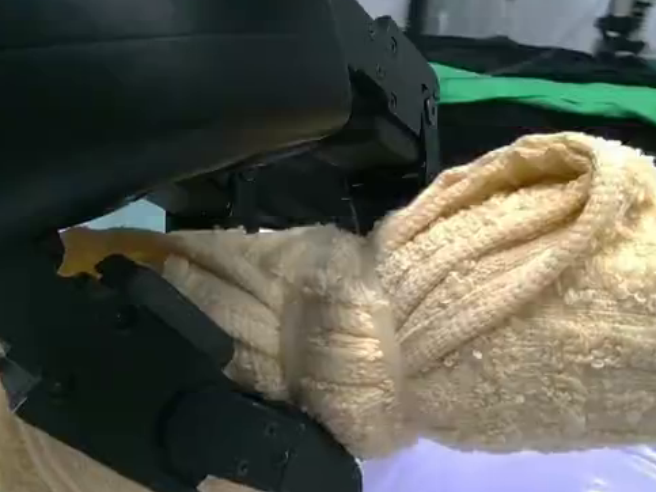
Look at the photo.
point (256, 309) depth (from camera): 112 mm
distance from the towel near (557, 302) to point (378, 324): 35 mm
